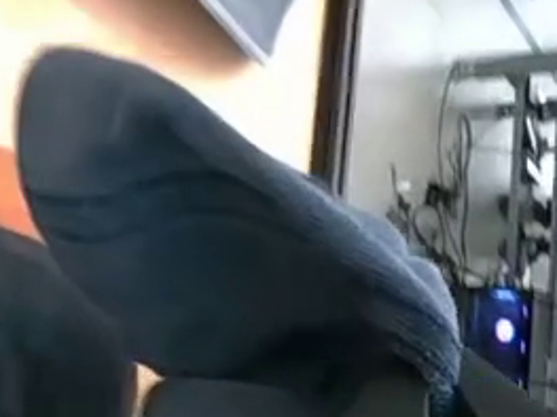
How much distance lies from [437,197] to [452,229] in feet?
0.655

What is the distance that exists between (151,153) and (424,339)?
61mm

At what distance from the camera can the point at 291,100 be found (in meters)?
0.467

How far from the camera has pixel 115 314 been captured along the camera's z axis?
0.458 ft

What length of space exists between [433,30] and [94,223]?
9.237 feet

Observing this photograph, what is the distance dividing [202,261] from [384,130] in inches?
93.09

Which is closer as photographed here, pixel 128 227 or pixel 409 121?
pixel 128 227

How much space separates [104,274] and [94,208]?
1.3 cm

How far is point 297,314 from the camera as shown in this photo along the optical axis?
0.117 metres

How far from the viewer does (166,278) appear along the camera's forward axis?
13.2cm

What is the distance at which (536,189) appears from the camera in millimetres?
2762

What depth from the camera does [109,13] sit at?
0.344 meters

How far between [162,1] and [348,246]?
0.973 feet

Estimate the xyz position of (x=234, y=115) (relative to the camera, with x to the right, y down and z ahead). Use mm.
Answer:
(-25, -55, 418)

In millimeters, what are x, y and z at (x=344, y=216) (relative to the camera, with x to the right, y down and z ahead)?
(11, 2, 111)

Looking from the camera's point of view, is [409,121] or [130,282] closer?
[130,282]

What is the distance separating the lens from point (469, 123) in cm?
307.6

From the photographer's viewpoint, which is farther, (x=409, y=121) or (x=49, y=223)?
(x=409, y=121)

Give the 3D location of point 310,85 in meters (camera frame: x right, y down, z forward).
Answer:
(0.024, -0.085, 0.484)

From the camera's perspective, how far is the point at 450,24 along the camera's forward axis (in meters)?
2.921

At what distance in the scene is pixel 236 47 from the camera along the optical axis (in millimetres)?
421
